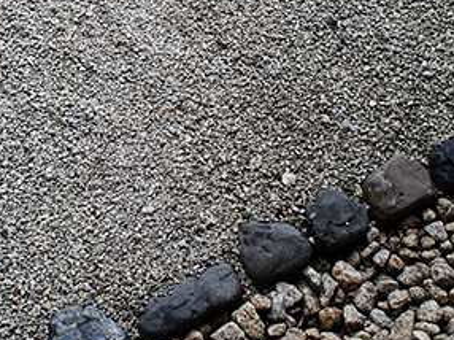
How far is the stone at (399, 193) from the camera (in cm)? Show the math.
Endpoints: (367, 203), (427, 171)
Physical size ≈ 14.0 cm
Apparent size = √((427 - 367)² + (203 - 171)²) = 68 px
Focal length ≈ 1090 px
Distance from the camera = focal length · physical size / apparent size = 1090 · 14.0 / 68 = 224.4 cm
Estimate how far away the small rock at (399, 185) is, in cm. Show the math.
Endpoints: (367, 203), (427, 171)
Physical size ≈ 14.0 cm
Apparent size = √((427 - 367)² + (203 - 171)²) = 68 px
Distance from the camera = focal length · physical size / apparent size = 1090 · 14.0 / 68 = 224.4 cm
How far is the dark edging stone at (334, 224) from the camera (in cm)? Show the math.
Endpoints: (328, 188), (328, 252)
Physical size ≈ 14.0 cm
Apparent size = 252 - 188 = 64 px
Distance from the camera = focal length · physical size / apparent size = 1090 · 14.0 / 64 = 238.4 cm
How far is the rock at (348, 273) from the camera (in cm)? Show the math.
Endpoints: (334, 264), (360, 285)
Physical size ≈ 6.9 cm
Apparent size = √((360 - 334)² + (285 - 264)²) = 33 px
Distance from the camera = focal length · physical size / apparent size = 1090 · 6.9 / 33 = 227.9 cm
